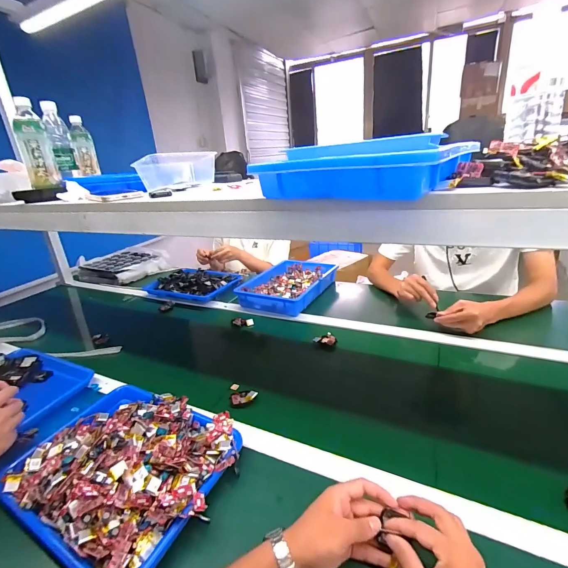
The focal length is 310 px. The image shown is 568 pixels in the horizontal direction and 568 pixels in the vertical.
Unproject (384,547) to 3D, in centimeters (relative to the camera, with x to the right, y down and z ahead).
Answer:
(11.6, 30.5, 38.0)

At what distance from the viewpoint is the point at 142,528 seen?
1.390 feet

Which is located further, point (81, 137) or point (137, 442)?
point (81, 137)

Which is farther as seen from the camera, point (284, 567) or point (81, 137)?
point (81, 137)

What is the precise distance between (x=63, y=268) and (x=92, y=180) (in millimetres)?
764

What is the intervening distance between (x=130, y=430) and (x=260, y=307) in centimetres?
55.0

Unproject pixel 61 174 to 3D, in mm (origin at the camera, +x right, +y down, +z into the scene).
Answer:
(-529, -263, 730)

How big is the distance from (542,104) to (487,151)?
0.644 feet

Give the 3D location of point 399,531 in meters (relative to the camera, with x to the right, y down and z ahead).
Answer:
(0.129, 0.277, 0.368)

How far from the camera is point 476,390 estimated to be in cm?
110.9

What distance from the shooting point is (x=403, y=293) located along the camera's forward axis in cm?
88.5

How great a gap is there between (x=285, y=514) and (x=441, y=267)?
84.9 centimetres

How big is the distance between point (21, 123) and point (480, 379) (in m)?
1.480

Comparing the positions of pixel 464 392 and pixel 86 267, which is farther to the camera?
pixel 86 267

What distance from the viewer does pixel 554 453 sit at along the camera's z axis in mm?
976

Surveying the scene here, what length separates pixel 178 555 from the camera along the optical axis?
413mm

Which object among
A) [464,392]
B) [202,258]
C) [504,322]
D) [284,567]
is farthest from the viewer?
[202,258]

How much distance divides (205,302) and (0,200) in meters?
0.593

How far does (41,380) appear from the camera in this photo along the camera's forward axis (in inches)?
29.81

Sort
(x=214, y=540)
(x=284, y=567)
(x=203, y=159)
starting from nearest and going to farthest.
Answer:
(x=284, y=567), (x=214, y=540), (x=203, y=159)

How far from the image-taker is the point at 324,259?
8.630 feet

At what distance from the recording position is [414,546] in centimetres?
35.3

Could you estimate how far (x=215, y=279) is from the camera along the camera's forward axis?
1.166m
